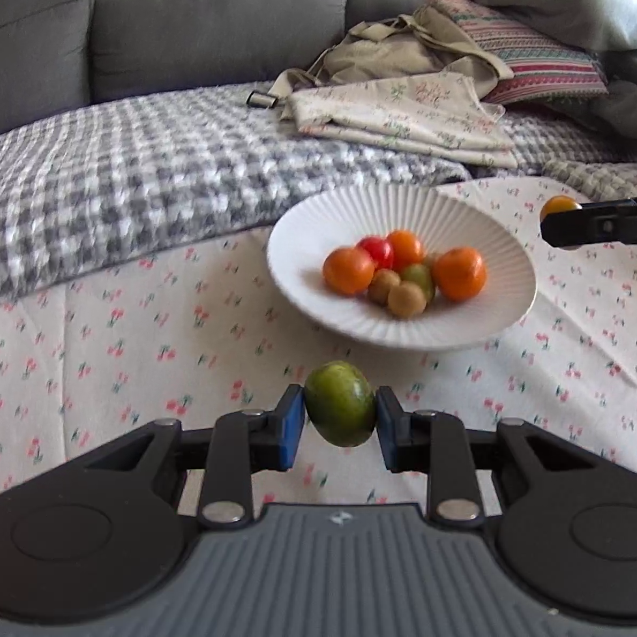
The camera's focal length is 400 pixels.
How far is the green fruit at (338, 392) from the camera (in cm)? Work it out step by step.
Real span ≈ 3.2 cm
Opposite edges: (336, 360), (344, 447)
Span in the image = sqrt((344 - 336)^2 + (447 - 360)^2) = 87 px
Depth = focal length * real span / span in the image = 400 * 3.2 / 87 = 14.7 cm
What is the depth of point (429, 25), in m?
0.670
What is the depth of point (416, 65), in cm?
61.1
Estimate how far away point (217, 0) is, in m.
0.622
